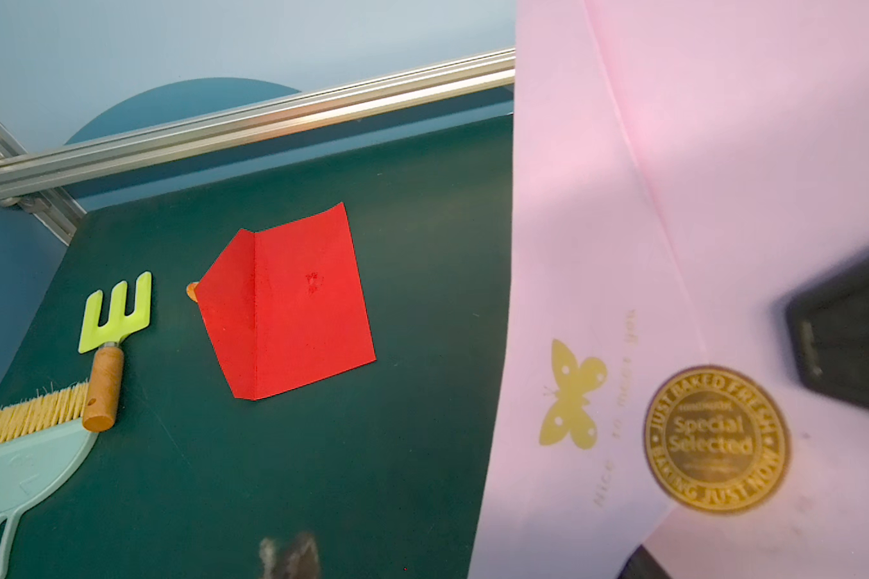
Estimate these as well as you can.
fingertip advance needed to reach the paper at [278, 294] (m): 0.331
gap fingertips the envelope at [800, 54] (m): 0.114
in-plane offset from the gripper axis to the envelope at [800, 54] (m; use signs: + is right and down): 0.065, -0.089
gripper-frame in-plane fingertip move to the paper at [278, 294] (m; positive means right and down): -0.186, 0.113
